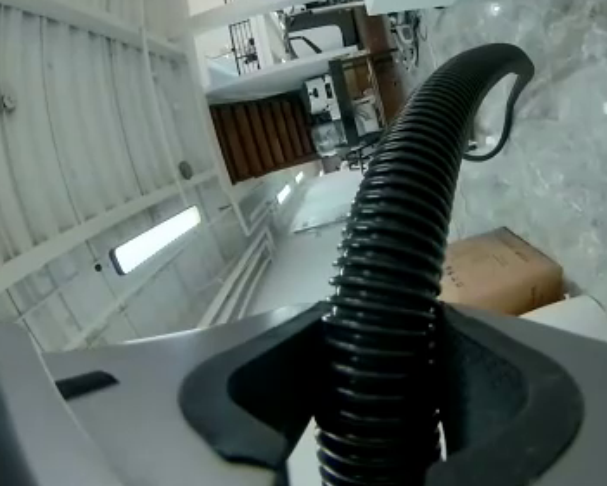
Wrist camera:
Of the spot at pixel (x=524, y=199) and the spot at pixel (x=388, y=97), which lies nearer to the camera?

the spot at pixel (x=524, y=199)

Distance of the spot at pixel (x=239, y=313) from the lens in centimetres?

315cm

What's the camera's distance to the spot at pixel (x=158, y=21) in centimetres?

256cm

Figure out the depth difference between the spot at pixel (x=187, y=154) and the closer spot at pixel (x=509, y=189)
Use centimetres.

207cm

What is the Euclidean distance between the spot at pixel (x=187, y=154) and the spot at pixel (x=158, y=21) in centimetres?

178cm

